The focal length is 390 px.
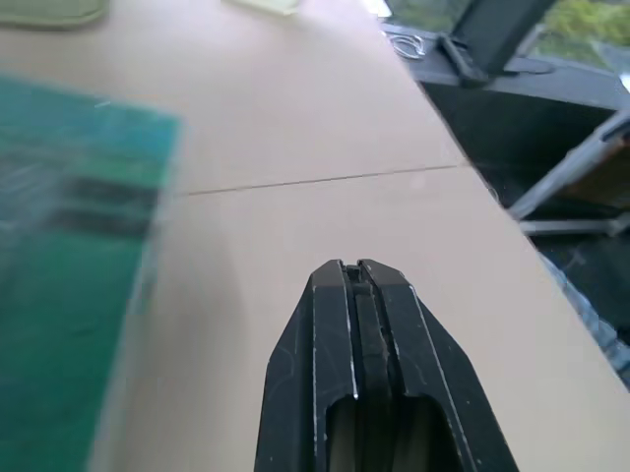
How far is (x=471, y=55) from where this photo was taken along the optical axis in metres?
0.839

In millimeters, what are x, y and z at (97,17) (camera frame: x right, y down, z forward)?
(-139, -143, 248)

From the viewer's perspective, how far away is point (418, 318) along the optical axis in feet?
0.223

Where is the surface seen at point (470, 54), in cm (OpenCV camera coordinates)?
(33.9, -38.8, 81.6)

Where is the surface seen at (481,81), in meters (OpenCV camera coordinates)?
(0.346, -0.314, 0.776)

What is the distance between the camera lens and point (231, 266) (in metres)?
0.185

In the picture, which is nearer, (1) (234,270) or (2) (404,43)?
(1) (234,270)

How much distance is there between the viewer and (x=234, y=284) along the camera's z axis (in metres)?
0.180

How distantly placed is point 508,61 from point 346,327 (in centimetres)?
96.4

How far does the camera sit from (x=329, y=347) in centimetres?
6.2

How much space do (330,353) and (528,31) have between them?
1010 mm

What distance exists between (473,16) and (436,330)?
3.223ft

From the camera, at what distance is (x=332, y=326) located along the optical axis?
6.6cm

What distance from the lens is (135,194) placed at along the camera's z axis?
5.55 inches

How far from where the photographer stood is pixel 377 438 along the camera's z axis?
0.060 metres

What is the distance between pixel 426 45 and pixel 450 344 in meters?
0.842

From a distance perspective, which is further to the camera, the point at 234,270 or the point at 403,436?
the point at 234,270

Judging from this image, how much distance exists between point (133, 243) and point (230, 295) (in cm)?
5.6

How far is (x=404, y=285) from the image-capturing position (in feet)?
0.251

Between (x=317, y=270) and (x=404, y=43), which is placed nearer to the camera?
(x=317, y=270)

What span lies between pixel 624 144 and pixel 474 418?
1.048 meters

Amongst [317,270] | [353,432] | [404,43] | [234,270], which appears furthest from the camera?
[404,43]

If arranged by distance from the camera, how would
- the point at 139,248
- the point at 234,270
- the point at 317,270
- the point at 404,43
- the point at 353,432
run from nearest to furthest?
the point at 353,432 → the point at 317,270 → the point at 139,248 → the point at 234,270 → the point at 404,43
